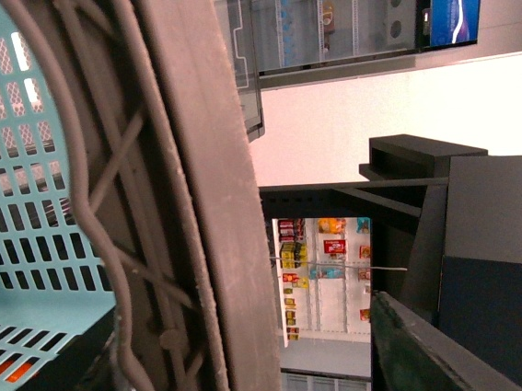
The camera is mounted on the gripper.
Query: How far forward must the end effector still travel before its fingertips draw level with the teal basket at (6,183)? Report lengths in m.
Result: 0.180 m or so.
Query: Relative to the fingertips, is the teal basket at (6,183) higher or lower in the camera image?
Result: In the camera image, the teal basket at (6,183) appears higher than the fingertips.
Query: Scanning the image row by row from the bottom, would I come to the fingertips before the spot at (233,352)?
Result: No.
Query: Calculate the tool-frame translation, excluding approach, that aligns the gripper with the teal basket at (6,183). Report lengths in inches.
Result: Go 7.0 in left and 1.7 in down.
